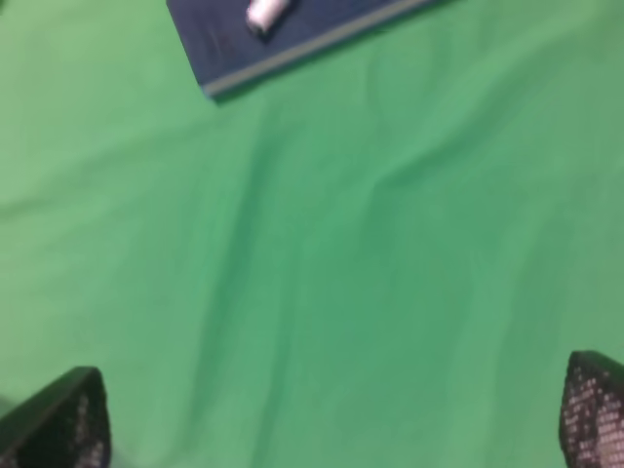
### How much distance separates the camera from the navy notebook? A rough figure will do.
~43 cm

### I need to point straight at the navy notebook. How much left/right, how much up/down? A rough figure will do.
6 cm to the left, then 3 cm up

